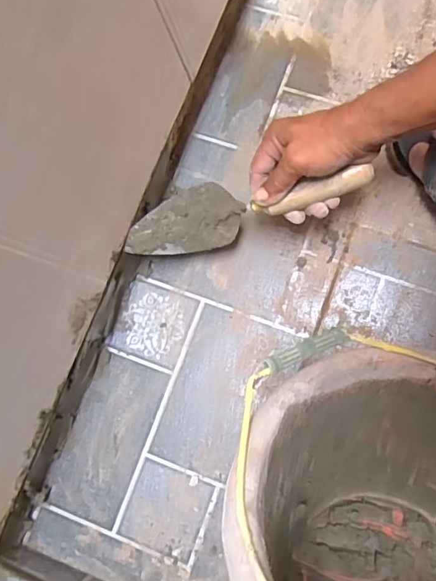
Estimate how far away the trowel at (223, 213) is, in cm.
55.0
